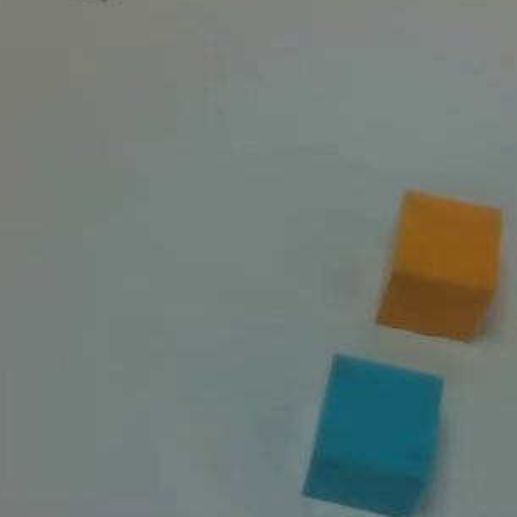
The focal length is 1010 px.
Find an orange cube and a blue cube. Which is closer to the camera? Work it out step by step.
Orange cube: at (443, 265), depth ≈ 38.5 cm
Blue cube: at (376, 435), depth ≈ 34.7 cm
Comparison: 34.7 < 38.5
Closer: blue cube
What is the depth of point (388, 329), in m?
0.415
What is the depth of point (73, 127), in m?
0.459
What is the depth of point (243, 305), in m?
0.414
